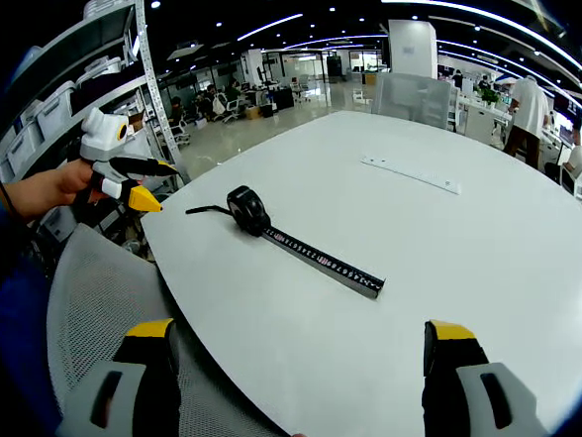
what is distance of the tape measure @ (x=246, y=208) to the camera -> 37.4 cm
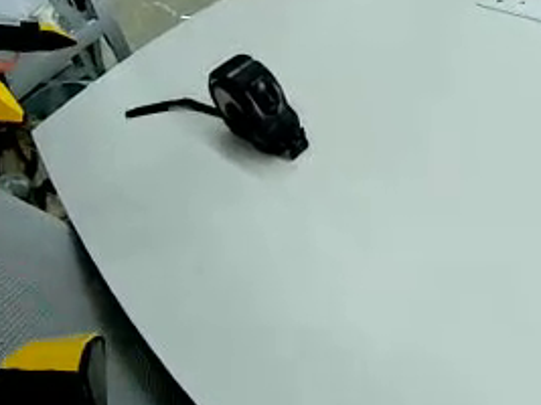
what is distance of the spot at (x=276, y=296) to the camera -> 32.1 cm
